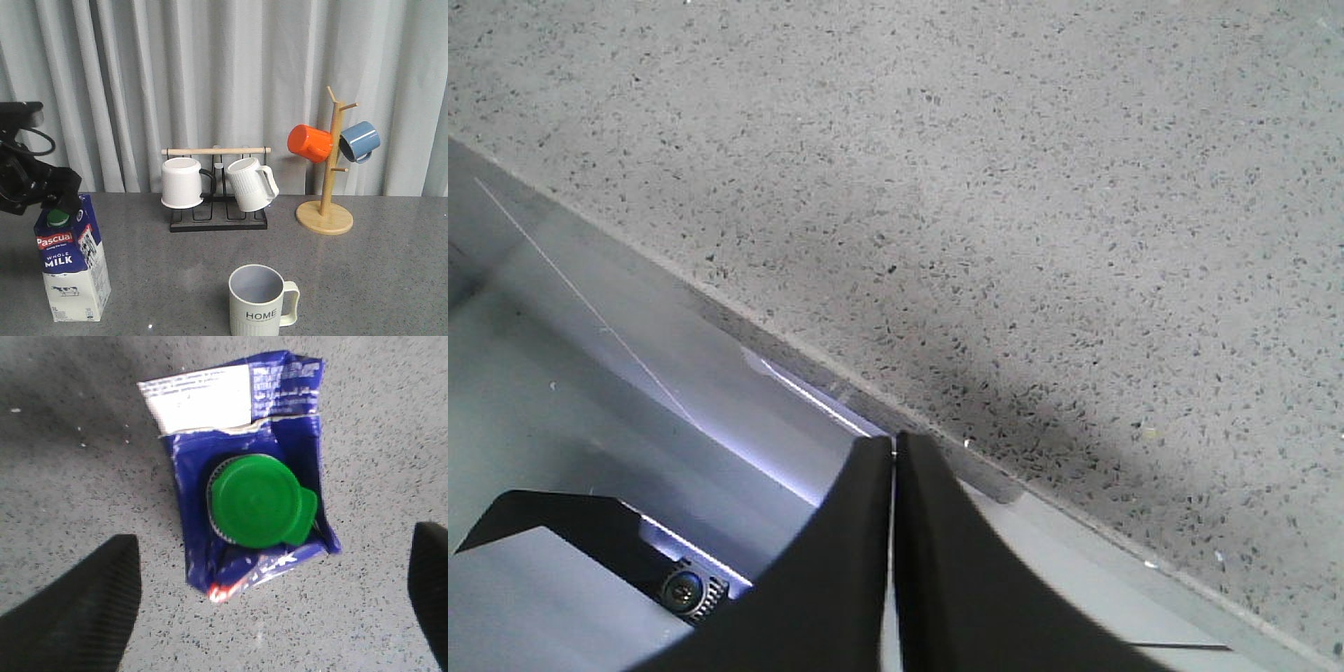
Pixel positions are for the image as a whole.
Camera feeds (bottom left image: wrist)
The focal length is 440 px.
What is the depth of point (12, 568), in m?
0.324
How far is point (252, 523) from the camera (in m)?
0.155
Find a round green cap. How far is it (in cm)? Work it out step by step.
Pixel: (259, 500)
Opposite edges: (207, 501), (318, 501)
Apparent span = 318 - 207 = 111 px
Physical span ~ 4.0 cm
Depth = focal length * physical span / apparent span = 440 * 4.0 / 111 = 15.9 cm
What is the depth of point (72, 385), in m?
0.362
